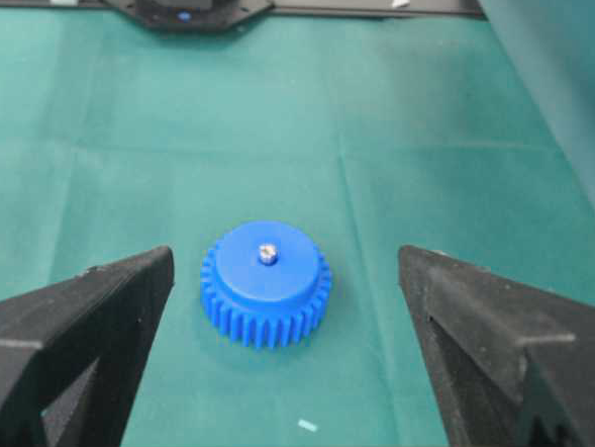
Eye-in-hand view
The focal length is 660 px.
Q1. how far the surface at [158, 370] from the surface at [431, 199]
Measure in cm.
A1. ~27.2 centimetres

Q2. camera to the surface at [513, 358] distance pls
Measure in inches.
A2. ~4.0 inches

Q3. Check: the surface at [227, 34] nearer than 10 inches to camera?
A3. no

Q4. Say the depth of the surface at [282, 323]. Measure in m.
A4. ~0.435 metres

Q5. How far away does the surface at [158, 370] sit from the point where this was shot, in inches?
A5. ~16.8 inches

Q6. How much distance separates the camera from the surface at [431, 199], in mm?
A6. ~562 millimetres

